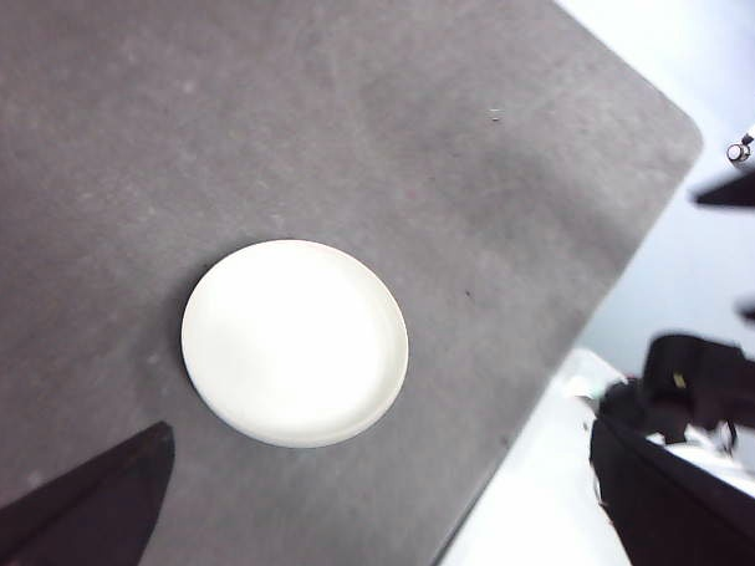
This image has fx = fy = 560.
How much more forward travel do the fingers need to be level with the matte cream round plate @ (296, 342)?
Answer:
About 37.6 cm
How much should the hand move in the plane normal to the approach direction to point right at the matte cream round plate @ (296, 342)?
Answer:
Left: 8.4 cm, down: 15.2 cm
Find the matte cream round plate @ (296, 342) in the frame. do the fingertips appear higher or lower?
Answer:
Lower
